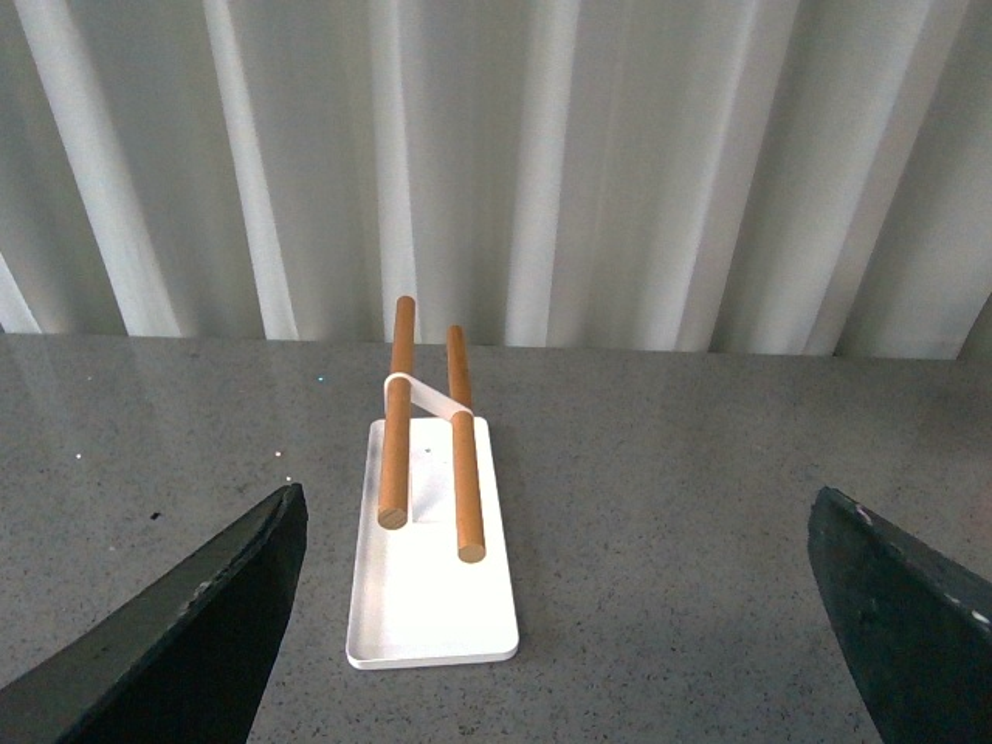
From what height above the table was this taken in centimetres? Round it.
35 cm
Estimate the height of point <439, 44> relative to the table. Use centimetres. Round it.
32 cm
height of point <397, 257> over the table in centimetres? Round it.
11 cm
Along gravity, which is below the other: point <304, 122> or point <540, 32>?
point <304, 122>
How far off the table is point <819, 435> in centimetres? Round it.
0 cm
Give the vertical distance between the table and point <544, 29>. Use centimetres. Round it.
34 cm
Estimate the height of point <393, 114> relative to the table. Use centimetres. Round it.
26 cm
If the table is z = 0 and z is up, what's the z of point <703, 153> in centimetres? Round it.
23 cm
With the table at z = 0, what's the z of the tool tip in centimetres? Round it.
28 cm
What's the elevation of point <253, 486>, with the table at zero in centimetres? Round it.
0 cm
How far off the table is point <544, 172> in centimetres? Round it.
21 cm
